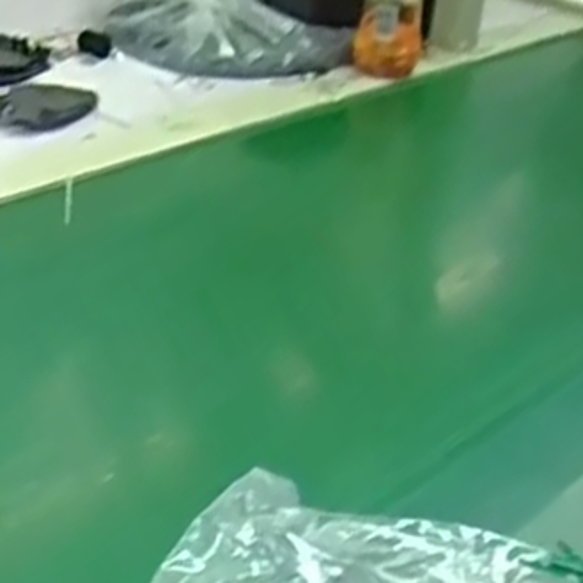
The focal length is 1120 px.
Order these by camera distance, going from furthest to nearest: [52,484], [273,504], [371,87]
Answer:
[371,87] > [52,484] > [273,504]

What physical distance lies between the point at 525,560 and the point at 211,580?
0.483ft

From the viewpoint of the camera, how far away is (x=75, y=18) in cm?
112.6

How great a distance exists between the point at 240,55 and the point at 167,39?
0.07 m

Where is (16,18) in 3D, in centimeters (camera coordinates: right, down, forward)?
(-26.9, -26.7, 109.2)

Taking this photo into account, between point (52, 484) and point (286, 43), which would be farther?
point (286, 43)

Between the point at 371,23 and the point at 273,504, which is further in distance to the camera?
the point at 371,23

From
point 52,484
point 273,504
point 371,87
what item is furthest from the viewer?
point 371,87

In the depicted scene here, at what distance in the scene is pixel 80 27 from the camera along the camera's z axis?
3.696 feet

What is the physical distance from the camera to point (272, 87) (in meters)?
1.10

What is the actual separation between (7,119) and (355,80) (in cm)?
36.5

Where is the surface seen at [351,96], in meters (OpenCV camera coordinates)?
(0.060, -0.194, 1.128)

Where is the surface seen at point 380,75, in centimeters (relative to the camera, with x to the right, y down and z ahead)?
(9.0, -22.2, 116.4)

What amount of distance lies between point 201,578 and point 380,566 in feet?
0.26

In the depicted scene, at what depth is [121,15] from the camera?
3.736ft

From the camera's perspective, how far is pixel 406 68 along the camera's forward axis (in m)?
1.16

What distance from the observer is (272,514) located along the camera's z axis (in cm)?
51.1

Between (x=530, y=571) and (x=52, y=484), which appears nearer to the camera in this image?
(x=530, y=571)

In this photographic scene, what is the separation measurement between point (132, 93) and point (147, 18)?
0.415 feet

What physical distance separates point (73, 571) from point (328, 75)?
638 mm

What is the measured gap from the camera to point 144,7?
114.0cm

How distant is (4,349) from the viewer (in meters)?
0.69

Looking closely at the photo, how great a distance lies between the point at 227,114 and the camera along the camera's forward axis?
3.397ft
